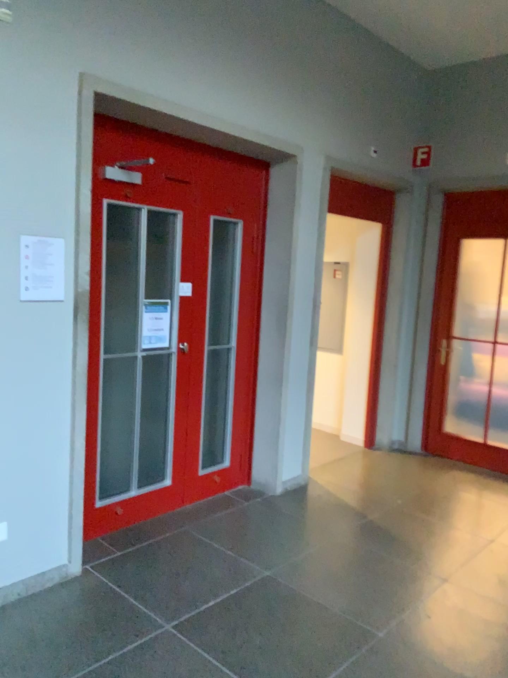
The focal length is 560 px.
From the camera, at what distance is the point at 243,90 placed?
3.39 meters

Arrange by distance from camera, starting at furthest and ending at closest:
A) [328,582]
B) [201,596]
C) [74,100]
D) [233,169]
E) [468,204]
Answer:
[468,204], [233,169], [328,582], [201,596], [74,100]

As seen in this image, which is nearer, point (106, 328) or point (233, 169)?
point (106, 328)

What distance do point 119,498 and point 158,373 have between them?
0.78 metres

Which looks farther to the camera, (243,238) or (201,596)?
(243,238)

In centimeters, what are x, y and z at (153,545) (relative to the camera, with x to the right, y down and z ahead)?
(-58, 124, 326)

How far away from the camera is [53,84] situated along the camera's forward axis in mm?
2523

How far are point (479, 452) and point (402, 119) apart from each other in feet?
9.62

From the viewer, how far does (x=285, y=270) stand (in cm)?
401

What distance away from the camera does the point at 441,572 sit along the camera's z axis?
314 cm

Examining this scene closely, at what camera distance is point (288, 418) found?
415cm

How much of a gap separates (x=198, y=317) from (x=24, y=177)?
1.46 metres

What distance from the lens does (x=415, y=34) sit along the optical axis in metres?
4.16

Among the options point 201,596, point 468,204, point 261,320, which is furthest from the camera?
point 468,204

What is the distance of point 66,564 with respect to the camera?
2830 millimetres

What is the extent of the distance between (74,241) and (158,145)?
3.03ft

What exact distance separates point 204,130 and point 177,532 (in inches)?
94.7

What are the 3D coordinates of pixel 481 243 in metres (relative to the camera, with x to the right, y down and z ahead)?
(1.96, -0.75, 4.80)

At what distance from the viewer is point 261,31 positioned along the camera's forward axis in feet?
11.3

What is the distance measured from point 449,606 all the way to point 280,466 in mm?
1609

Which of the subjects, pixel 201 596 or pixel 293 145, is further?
pixel 293 145

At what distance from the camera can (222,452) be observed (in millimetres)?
4020

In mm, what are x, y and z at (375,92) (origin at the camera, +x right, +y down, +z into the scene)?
(969, -1884, 4426)
